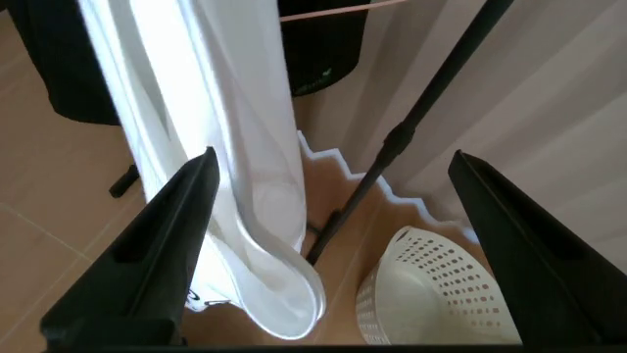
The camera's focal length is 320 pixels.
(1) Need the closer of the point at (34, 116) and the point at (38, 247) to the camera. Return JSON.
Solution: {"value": "point at (38, 247)"}
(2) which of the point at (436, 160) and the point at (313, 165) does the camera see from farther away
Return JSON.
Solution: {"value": "point at (313, 165)"}
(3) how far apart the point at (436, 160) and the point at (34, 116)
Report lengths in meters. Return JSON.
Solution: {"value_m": 1.539}
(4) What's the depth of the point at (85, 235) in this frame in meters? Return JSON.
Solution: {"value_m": 1.080}
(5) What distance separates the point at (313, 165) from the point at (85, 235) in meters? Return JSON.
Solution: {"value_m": 0.876}
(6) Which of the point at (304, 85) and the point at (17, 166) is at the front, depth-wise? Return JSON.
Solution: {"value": "point at (304, 85)"}
